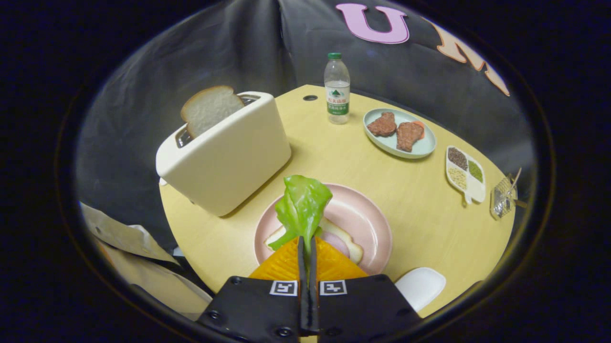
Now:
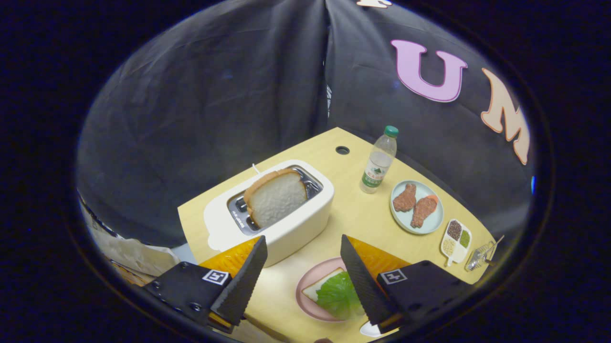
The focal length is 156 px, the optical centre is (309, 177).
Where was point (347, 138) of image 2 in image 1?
[316, 89]
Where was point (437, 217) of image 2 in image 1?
[429, 142]
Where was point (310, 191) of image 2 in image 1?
[248, 104]
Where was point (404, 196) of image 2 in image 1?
[381, 121]
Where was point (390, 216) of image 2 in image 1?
[369, 143]
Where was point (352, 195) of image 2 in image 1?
[321, 128]
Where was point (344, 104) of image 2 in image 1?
[308, 63]
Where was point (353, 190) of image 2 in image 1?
[322, 124]
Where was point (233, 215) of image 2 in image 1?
[178, 141]
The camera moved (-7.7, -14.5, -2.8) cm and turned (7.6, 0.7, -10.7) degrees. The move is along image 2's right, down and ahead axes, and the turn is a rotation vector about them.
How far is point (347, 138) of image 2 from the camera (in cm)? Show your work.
Match in image 1: (316, 89)
Lens distortion: too large to triangulate
Depth ≈ 67.2 cm
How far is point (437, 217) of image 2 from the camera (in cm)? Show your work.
Match in image 1: (429, 142)
Lens distortion: too large to triangulate
Depth ≈ 34.9 cm
